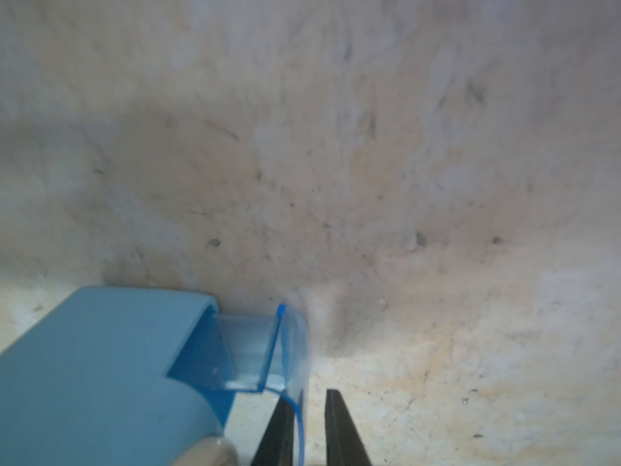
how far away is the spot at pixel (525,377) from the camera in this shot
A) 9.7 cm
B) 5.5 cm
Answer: A)
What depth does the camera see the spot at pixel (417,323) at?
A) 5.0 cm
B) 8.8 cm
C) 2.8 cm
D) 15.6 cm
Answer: B)
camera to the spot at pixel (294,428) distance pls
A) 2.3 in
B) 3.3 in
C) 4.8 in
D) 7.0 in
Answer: B)
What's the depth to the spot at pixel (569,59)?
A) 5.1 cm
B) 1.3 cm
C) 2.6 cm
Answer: A)
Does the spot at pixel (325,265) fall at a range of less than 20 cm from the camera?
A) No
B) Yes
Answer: B)
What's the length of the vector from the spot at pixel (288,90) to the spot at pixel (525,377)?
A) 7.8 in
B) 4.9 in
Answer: B)
